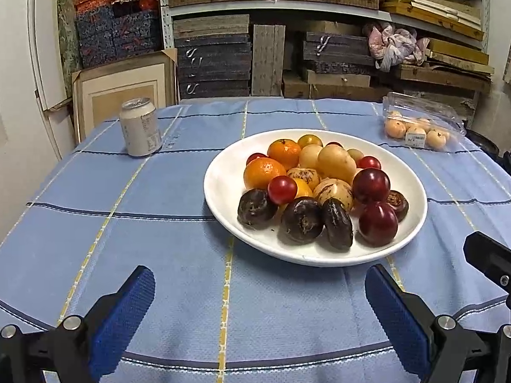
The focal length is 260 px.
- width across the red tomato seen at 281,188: 1.1 in.
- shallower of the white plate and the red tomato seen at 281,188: The red tomato.
